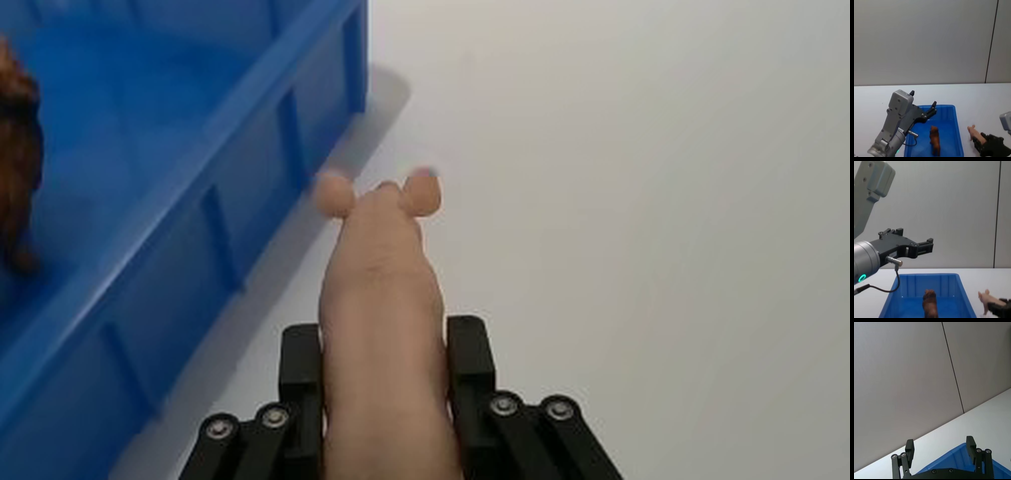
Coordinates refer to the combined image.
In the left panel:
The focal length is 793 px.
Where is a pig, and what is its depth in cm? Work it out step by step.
Position in the image: (380, 328)
Endpoints: (320, 344), (443, 337)
Span in the image = √((443 - 320)² + (344 - 337)²) = 123 px
Physical span ≈ 2.5 cm
Depth = focal length · physical span / span in the image = 793 · 2.5 / 123 = 16.1 cm
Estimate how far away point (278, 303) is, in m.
0.256
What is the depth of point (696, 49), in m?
0.343
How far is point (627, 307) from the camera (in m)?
0.251
